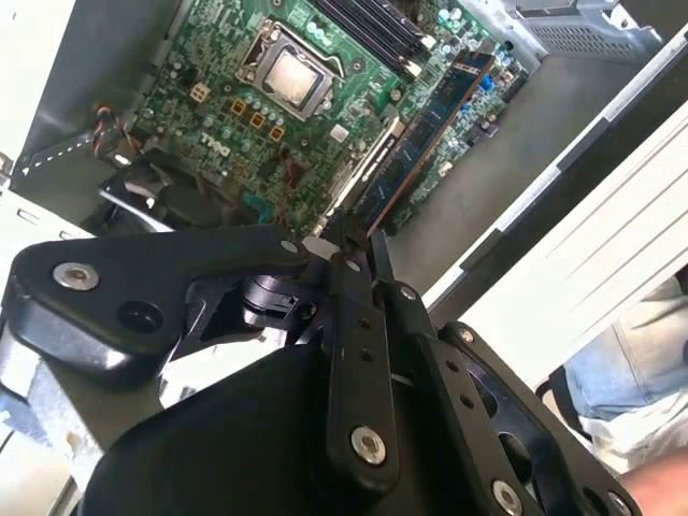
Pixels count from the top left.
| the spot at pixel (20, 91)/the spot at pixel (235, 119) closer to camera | The spot at pixel (20, 91). |
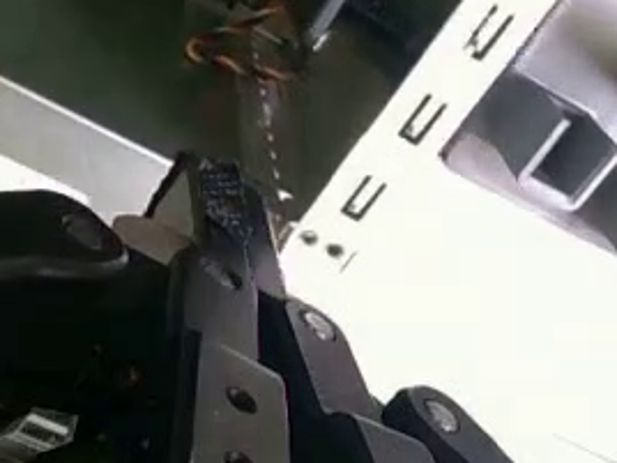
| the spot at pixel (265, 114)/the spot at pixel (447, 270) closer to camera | The spot at pixel (265, 114). |
